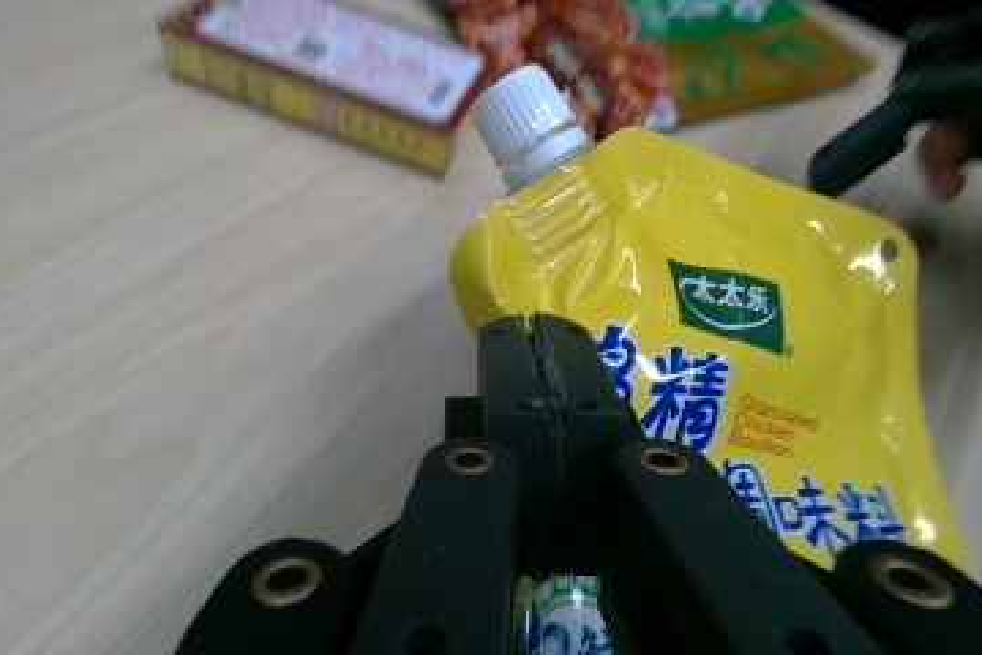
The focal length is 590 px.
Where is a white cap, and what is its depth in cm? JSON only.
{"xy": [525, 126], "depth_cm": 13.9}
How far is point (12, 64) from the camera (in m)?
0.231
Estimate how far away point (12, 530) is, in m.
0.142
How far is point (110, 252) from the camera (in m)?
0.190
